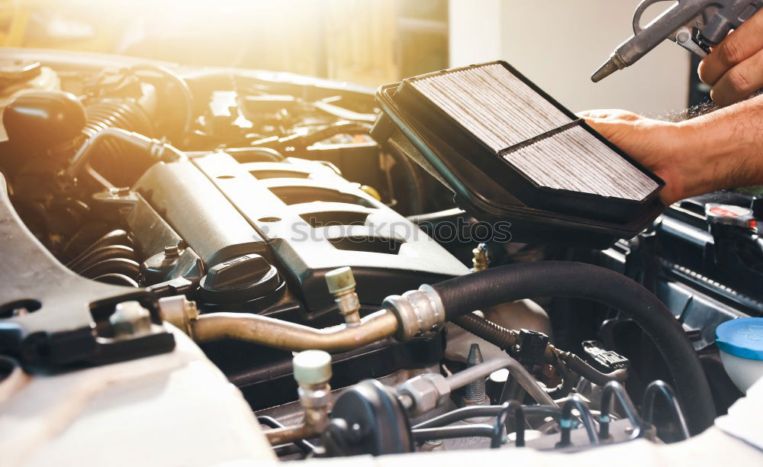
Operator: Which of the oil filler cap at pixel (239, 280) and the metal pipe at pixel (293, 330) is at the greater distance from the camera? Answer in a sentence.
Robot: When the oil filler cap at pixel (239, 280) and the metal pipe at pixel (293, 330) are compared by camera distance, the farther is the oil filler cap.
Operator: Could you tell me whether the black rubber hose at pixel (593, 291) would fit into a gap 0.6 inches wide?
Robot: No.
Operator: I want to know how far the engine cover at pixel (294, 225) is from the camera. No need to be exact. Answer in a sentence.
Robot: The z-distance from the camera to the engine cover at pixel (294, 225) is 36 inches.
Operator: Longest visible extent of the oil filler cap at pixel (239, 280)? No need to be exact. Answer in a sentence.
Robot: Along its longest axis, the oil filler cap at pixel (239, 280) measures 3 inches.
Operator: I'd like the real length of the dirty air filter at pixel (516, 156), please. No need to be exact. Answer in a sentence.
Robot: Measured end to end, the dirty air filter at pixel (516, 156) is approximately 11 inches.
